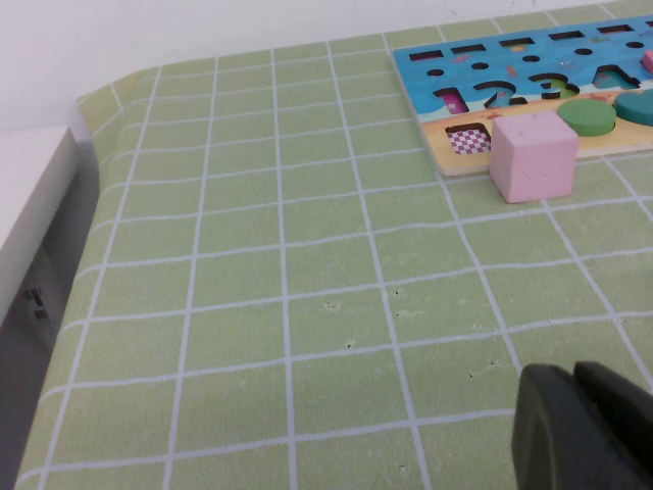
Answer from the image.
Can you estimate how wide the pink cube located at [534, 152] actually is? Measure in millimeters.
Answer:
47
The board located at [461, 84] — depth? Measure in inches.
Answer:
18.0
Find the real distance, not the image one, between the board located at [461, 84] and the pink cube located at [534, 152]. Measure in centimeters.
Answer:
14.8
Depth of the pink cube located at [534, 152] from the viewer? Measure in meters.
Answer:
0.328
